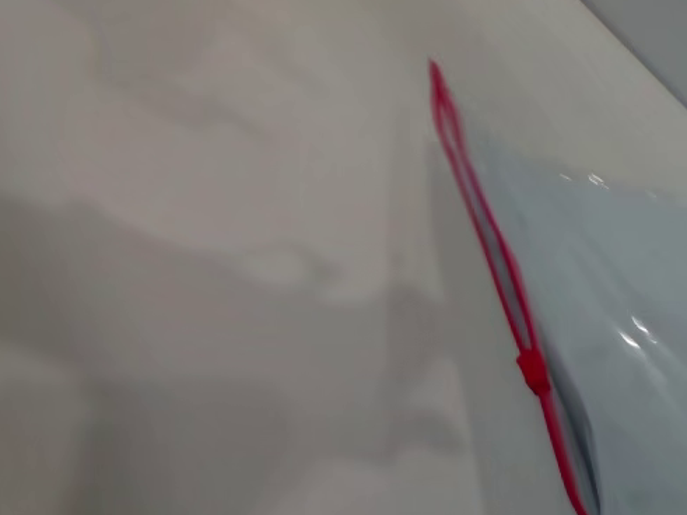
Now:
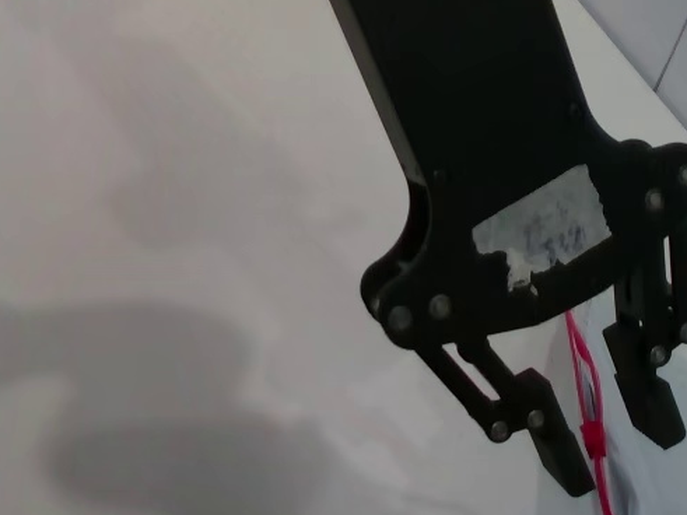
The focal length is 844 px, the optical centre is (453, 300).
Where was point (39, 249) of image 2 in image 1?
out of view
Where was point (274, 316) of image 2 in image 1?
[65, 159]
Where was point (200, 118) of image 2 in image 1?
out of view
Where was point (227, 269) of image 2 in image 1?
[1, 111]
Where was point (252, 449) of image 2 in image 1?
[47, 302]
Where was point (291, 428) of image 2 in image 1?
[94, 276]
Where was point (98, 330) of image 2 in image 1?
out of view
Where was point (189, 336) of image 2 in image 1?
out of view
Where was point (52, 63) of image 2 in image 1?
out of view
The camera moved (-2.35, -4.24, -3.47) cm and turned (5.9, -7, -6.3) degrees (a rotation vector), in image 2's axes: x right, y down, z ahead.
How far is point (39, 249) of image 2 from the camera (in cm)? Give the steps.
Same point in image 1: out of view, so can't triangulate
Depth ≈ 39.8 cm
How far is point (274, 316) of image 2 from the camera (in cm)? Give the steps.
Same point in image 1: (65, 159)
Lens distortion: small
With the camera's turn undone = (65, 159) rotated by (-5.9, 7, 6.3) degrees = (200, 218)
Disparity in y = 218 - 316 = -98 px
Pixels from centre = 218 - 300 = -82 px
Depth = (focal length · move down - pixels from centre · move ahead) / disparity = (844 · (-4.24) - (-82) · (-3.47)) / (-98) = (-3578.56 - 284.54) / (-98) = -3863.1 / (-98) = 39.4 cm
